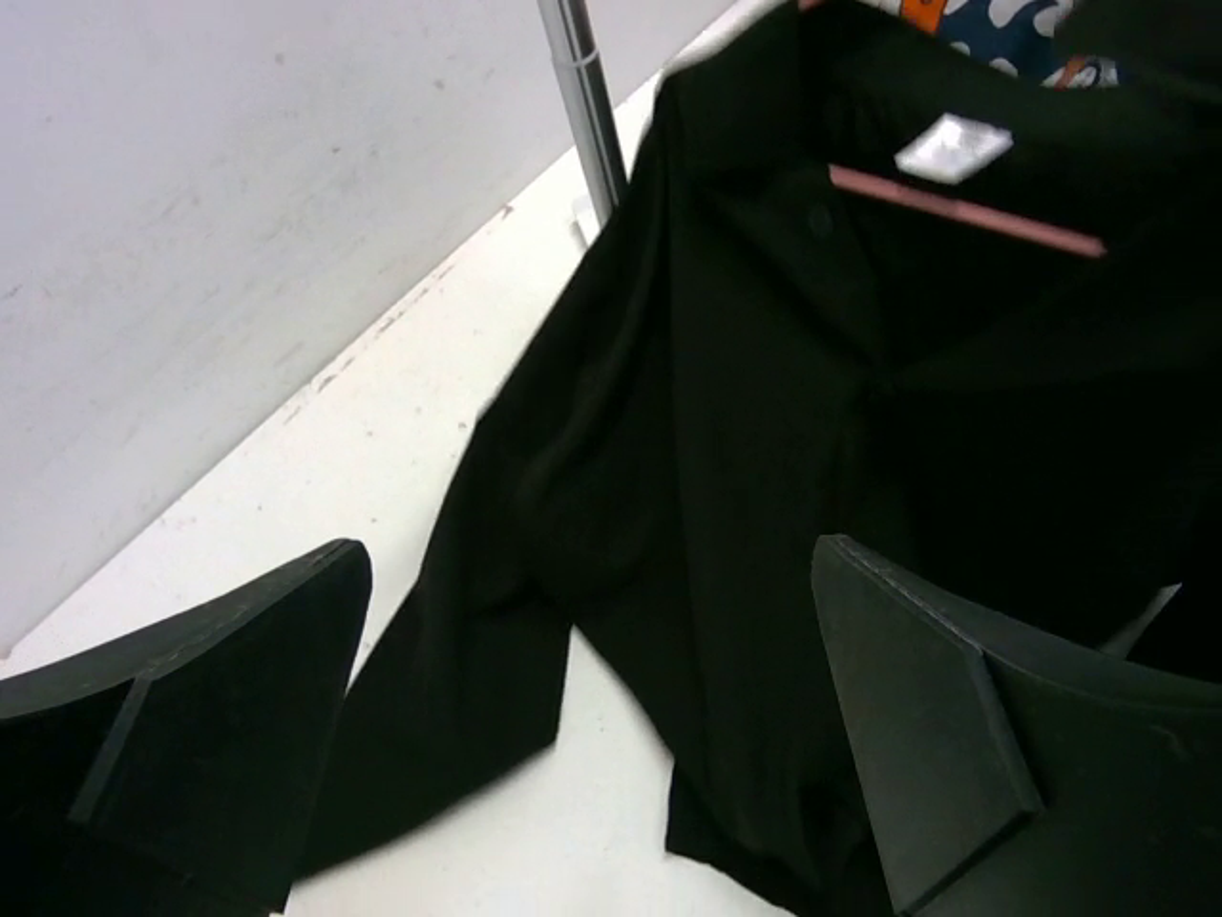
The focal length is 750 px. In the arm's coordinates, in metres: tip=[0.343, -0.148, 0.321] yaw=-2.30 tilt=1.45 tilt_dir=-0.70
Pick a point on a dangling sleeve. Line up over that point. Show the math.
Dangling sleeve: pixel (478, 652)
Spot straight below the gripper: (736, 782)
Offset right in the picture ≈ -0.159 m
Offset up in the picture ≈ 0.088 m
Picture right, in the arm's axes = (cos(yaw), sin(yaw)) = (cos(-2.30), sin(-2.30)) = (-0.666, -0.746)
Picture up, in the arm's axes = (-sin(yaw), cos(yaw)) = (0.746, -0.666)
Move = offset right * picture right + offset up * picture up = -0.159 * (-0.666, -0.746) + 0.088 * (0.746, -0.666) = (0.172, 0.060) m
New position = tip + move = (0.343, -0.148) + (0.172, 0.060) = (0.515, -0.088) m
Length of the move = sqrt(0.172^2 + 0.060^2) = 0.182 m
Lined up before moving (within 0.02 m)? 0.182 >= 0.02, so no
